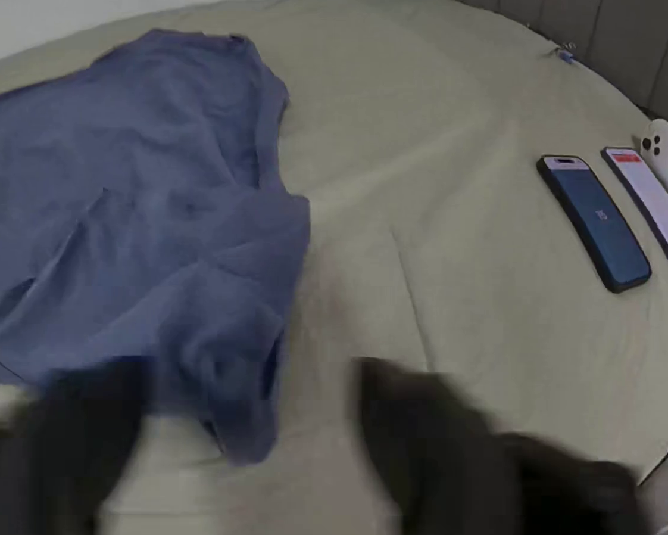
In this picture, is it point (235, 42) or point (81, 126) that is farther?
point (235, 42)

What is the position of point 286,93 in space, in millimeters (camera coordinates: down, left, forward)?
(-171, 42, 300)

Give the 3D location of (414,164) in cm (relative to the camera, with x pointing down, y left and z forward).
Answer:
(-8.3, -6.9, 27.2)

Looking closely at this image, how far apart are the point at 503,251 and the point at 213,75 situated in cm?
34.4

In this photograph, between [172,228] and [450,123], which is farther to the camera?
[450,123]

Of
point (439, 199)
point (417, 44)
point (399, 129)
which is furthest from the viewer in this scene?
point (417, 44)

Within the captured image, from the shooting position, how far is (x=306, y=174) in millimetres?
257

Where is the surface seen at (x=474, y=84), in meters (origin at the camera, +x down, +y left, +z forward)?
(-0.218, -0.191, 0.369)

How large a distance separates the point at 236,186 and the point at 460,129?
8.84 inches

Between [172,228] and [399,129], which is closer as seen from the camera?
[172,228]

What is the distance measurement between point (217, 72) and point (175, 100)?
0.276 feet

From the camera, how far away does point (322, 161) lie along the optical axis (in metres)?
0.267

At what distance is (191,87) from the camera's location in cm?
30.3

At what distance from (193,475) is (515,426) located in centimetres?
16.6

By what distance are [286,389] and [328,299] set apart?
57 mm

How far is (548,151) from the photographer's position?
305mm

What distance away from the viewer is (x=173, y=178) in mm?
218

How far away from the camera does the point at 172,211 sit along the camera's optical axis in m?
0.227

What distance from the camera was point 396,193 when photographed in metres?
0.251

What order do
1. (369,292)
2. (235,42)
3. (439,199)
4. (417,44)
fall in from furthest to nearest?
(417,44) > (235,42) > (439,199) > (369,292)

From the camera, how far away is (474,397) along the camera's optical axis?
17.2cm

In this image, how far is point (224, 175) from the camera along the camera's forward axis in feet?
0.751

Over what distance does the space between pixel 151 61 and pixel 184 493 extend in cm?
44.6
